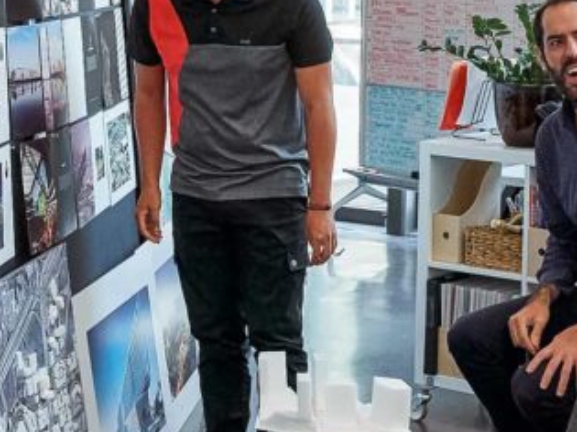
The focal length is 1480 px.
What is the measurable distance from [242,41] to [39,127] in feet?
2.13

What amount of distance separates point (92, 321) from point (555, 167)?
149 cm

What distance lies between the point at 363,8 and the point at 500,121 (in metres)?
2.67

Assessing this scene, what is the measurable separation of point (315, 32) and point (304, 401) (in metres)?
1.14

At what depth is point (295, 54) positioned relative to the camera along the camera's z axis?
14.3 feet

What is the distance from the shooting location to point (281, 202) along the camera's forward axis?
4406 mm

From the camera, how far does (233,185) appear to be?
14.4 feet

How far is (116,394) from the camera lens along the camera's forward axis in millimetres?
4656

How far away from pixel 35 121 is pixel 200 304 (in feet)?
2.62

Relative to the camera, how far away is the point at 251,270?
446cm

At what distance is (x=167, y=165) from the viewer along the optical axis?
5650 millimetres

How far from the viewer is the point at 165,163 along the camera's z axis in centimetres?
570

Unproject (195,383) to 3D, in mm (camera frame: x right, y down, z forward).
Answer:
(-358, 636, 5699)

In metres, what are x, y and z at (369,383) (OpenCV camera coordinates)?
(0.32, 0.66, 5.99)

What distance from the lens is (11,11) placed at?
3.99 m

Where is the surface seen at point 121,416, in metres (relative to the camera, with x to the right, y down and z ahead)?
(-0.52, 0.62, 4.68)

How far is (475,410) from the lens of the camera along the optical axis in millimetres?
5711
